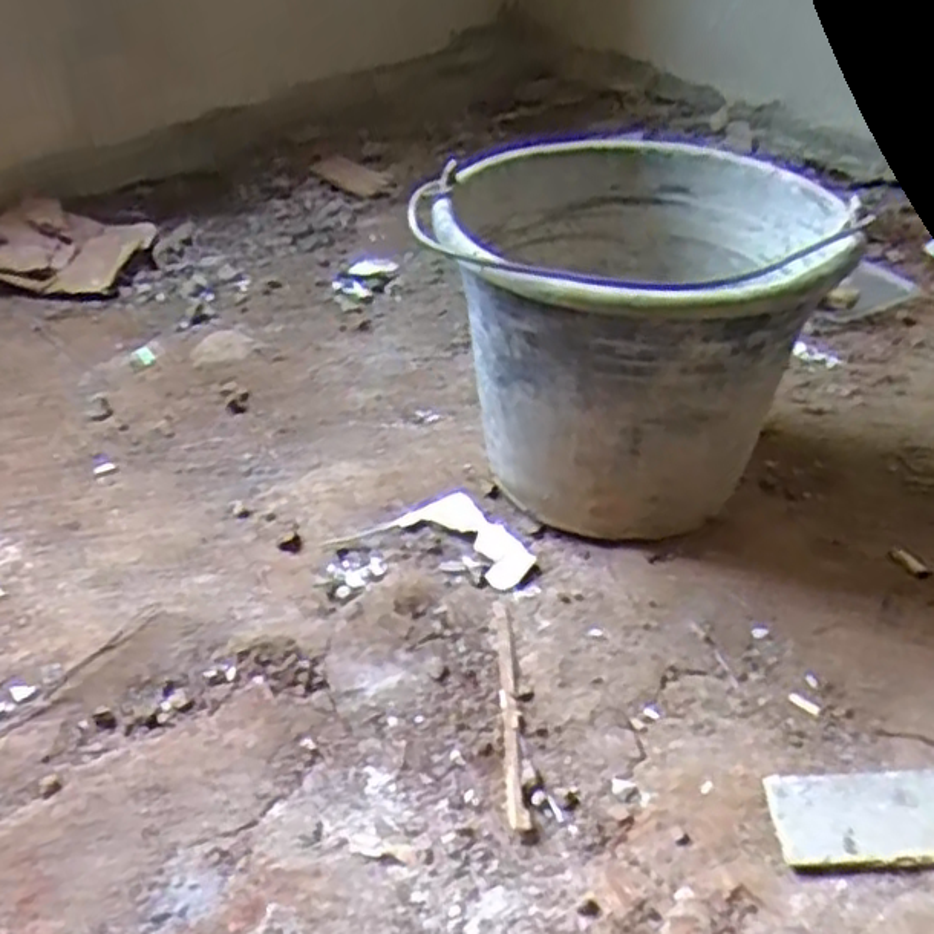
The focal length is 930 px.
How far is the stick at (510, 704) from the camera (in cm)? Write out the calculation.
Edges: (496, 601), (522, 837)
Real size: about 17.5 cm
Size in the image = sqrt((522 - 496)^2 + (837 - 601)^2) = 237 px
Distance = focal length * real size / size in the image = 930 * 17.5 / 237 = 68.7 cm
